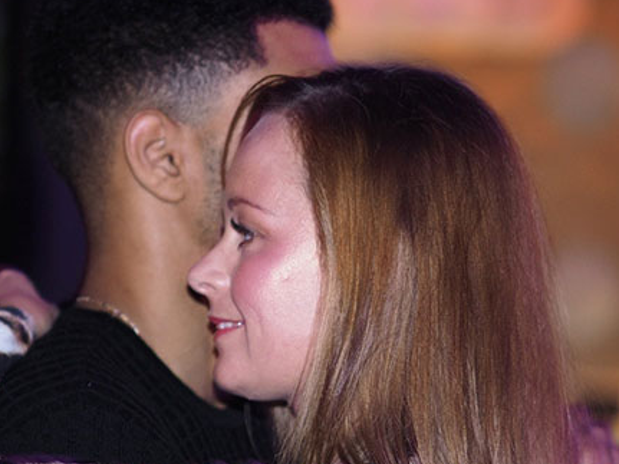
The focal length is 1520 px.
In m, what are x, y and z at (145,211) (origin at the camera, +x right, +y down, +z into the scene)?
(-0.19, -0.02, 1.79)

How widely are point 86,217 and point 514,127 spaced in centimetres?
460

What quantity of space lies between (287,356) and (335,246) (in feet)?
0.43

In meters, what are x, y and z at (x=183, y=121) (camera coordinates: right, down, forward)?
(-0.15, -0.13, 1.78)

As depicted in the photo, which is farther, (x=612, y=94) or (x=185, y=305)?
(x=612, y=94)

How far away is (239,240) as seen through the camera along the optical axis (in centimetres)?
153

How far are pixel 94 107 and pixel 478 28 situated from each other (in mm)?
4618

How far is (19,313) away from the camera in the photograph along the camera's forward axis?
5.76 ft

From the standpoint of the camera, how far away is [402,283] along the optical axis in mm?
1391

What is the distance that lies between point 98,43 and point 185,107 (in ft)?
0.45

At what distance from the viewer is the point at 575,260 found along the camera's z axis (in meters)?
6.22

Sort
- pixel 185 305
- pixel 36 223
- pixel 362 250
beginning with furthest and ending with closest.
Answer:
pixel 36 223, pixel 185 305, pixel 362 250

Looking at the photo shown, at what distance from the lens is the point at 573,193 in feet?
20.4

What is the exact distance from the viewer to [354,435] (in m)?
1.39

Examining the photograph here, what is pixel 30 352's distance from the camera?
65.6 inches

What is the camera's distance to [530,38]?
6263 mm

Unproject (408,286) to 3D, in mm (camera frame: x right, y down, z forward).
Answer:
(91, 50, 1393)

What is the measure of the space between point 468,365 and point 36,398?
1.49ft

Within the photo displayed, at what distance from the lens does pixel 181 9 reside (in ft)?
5.96

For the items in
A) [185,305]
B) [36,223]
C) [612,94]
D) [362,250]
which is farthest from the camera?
[612,94]

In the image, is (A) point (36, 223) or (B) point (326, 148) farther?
(A) point (36, 223)

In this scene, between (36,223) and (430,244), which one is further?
(36,223)

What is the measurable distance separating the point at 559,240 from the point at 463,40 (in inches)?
36.2
